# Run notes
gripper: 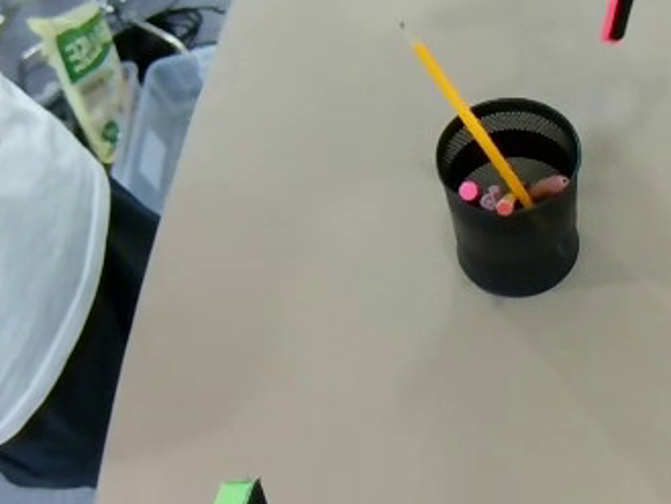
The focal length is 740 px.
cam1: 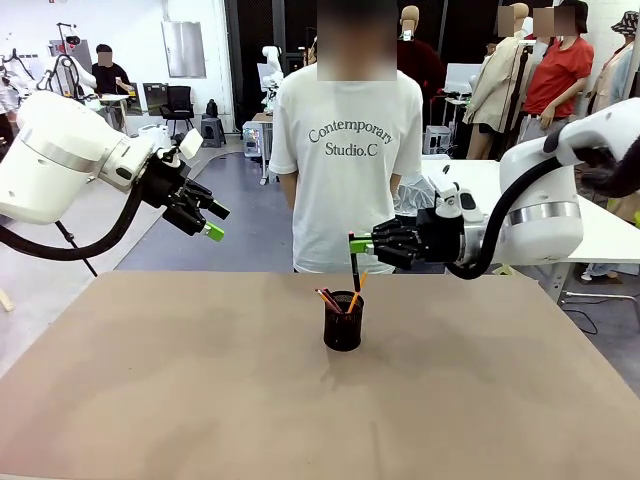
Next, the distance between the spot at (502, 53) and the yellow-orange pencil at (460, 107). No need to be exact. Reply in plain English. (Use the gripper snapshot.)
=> It's about 207 mm.
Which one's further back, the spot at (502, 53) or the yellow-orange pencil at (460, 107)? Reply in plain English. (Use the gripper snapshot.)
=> The spot at (502, 53) is the farther one.
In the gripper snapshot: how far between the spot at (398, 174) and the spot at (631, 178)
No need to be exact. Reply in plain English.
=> About 170 mm, straight-line.
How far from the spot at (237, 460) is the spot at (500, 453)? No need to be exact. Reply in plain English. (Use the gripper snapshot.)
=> Estimated: 168 mm.
